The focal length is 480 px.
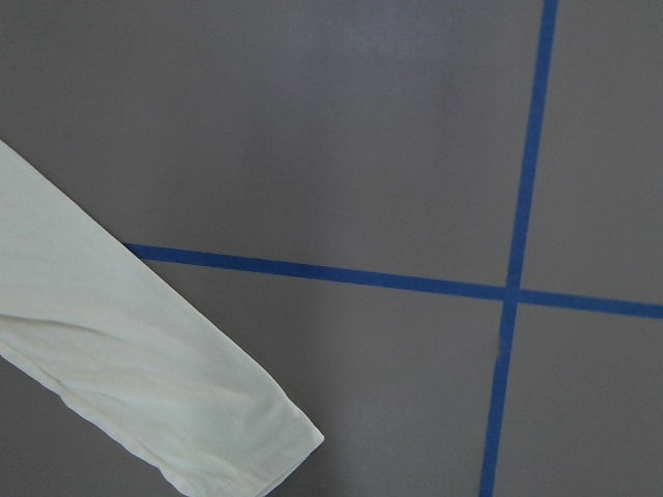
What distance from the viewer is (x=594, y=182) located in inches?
13.11

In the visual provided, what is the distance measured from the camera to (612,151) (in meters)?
0.332

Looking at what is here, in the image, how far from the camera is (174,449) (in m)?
0.345

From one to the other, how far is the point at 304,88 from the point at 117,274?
0.190 metres

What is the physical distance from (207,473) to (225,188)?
0.205 m

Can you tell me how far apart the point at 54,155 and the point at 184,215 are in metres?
0.106

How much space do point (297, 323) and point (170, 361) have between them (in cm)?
9.6

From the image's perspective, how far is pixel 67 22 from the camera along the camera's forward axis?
34.6 centimetres

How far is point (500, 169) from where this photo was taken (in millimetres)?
335

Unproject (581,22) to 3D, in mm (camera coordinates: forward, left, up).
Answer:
(332, -173, 157)

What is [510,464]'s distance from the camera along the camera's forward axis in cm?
33.7

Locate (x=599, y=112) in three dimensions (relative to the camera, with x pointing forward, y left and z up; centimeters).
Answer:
(33.2, -18.5, 9.4)

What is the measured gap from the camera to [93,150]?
1.136ft

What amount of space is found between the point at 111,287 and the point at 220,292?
0.079 meters

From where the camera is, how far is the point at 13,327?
13.77 inches

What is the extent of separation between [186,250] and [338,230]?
11.0cm

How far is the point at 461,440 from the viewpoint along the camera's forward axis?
1.111ft

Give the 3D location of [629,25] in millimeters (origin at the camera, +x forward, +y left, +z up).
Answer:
(331, -206, 154)
